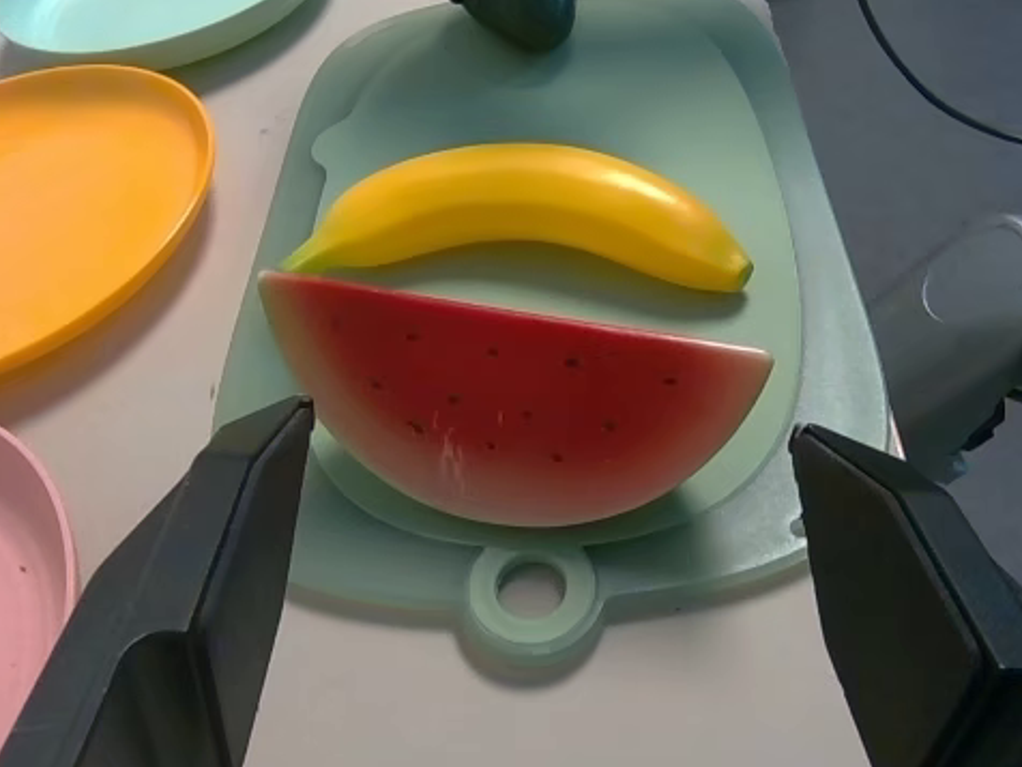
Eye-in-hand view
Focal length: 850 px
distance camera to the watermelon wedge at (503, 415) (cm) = 21.6
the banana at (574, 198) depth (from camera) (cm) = 29.8
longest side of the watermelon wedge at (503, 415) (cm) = 11.2
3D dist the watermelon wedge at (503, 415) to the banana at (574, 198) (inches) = 4.5
